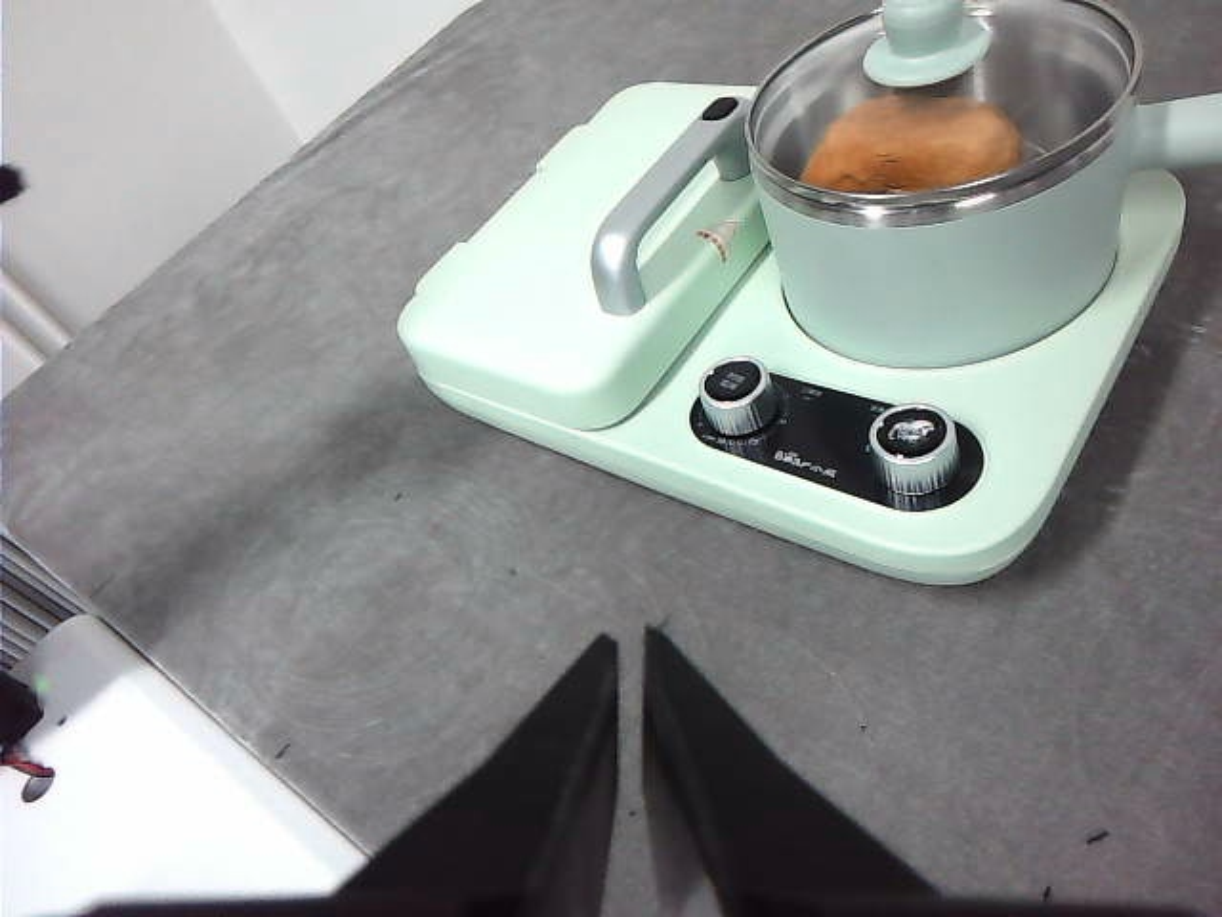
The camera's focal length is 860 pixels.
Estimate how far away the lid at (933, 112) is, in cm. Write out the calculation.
True span ≈ 14.7 cm
Edge pixels: (751, 112), (1121, 112)
Span in the image = 1121 - 751 = 370 px
Distance from the camera = focal length · true span / span in the image = 860 · 14.7 / 370 = 34.2 cm
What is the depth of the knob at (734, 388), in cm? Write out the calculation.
True span ≈ 3.5 cm
Edge pixels: (722, 364), (755, 431)
Span in the image = √((755 - 722)² + (431 - 364)²) = 75 px
Distance from the camera = focal length · true span / span in the image = 860 · 3.5 / 75 = 40.1 cm
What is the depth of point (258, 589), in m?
0.51
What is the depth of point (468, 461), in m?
0.53
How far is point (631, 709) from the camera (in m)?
0.39
